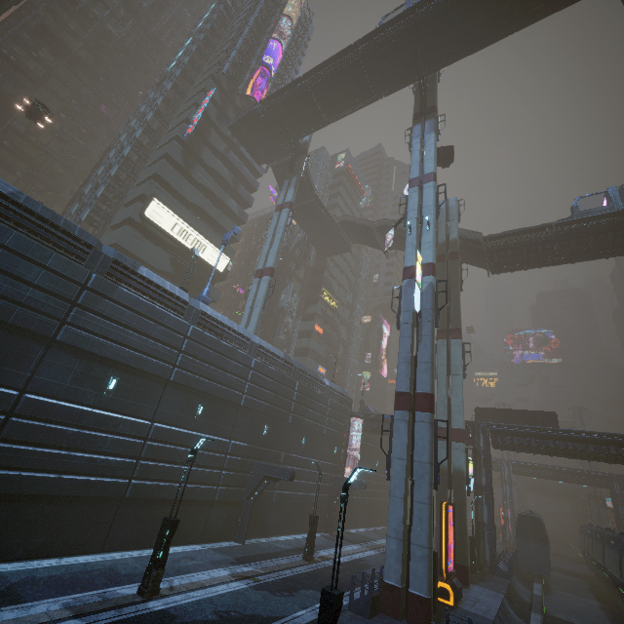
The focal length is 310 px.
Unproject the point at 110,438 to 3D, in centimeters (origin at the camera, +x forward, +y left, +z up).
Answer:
(1530, 988, -619)

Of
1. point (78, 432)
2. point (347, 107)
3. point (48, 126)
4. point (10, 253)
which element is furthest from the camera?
point (48, 126)

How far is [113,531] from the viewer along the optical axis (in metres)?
15.2

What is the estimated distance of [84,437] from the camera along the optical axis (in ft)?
47.3

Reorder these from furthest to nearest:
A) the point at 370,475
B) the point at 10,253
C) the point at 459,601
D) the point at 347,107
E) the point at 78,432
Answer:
1. the point at 370,475
2. the point at 347,107
3. the point at 459,601
4. the point at 78,432
5. the point at 10,253

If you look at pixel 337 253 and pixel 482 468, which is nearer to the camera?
pixel 482 468

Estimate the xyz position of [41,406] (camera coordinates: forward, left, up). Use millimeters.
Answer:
(13250, 11490, -3996)

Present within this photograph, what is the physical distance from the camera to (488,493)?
2833 centimetres

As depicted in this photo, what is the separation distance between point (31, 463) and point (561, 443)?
36715mm

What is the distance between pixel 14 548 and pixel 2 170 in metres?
51.6

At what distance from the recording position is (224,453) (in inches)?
831

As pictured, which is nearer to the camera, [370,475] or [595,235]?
[595,235]

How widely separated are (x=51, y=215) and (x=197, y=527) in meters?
18.9

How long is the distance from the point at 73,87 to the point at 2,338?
59.8 m

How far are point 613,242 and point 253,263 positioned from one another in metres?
46.3

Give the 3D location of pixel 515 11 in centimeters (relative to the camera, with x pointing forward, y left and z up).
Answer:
(2552, -1663, 2460)

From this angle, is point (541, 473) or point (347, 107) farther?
point (541, 473)

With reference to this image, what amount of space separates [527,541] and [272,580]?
2958cm

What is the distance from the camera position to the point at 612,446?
83.6 ft

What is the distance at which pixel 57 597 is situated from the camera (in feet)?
34.3

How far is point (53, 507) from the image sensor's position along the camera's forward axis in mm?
13406

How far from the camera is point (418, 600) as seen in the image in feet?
45.1

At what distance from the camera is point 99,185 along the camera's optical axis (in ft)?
101
